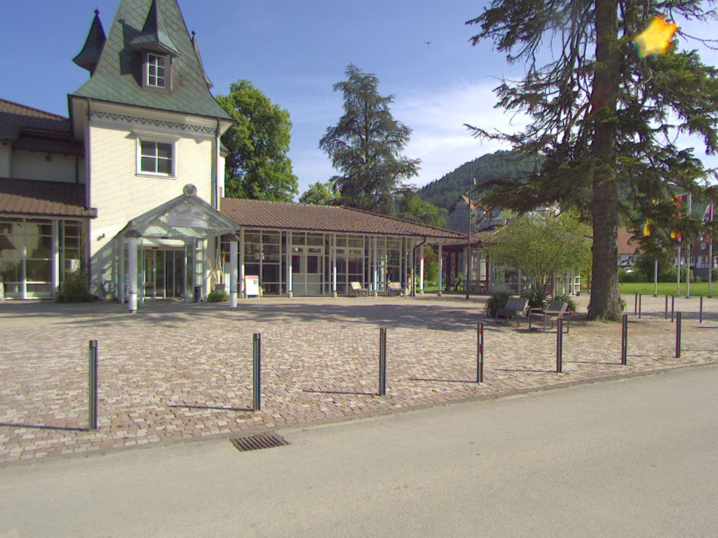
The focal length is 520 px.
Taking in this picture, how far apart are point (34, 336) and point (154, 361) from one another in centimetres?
388

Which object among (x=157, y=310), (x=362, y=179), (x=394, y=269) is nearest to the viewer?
(x=157, y=310)

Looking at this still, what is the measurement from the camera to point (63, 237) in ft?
85.2

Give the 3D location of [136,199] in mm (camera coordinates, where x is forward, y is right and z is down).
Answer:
(22485, -9608, -2889)

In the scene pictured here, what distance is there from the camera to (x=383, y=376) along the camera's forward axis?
7824 mm

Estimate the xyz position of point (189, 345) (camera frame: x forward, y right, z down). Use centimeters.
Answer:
(1004, -331, 143)

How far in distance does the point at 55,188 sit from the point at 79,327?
47.8ft

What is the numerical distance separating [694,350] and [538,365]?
4.31 meters

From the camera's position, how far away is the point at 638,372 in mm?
8508

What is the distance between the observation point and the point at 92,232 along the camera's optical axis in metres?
21.7

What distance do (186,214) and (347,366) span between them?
9.76 m

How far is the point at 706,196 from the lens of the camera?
15.6 m

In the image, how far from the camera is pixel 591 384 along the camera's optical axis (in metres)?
7.50

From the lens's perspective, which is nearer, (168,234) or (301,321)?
(301,321)

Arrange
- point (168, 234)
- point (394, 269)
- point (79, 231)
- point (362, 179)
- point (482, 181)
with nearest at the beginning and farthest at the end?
point (482, 181), point (168, 234), point (79, 231), point (394, 269), point (362, 179)

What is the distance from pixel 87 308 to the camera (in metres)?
16.0

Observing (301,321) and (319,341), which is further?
(301,321)

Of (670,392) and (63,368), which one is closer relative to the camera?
(670,392)

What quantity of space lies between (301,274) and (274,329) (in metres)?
15.0

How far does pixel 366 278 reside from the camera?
28743 mm

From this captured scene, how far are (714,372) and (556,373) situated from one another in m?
2.59

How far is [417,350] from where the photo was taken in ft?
32.8

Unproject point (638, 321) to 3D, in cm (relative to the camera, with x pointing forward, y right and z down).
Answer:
(1511, 825, 151)
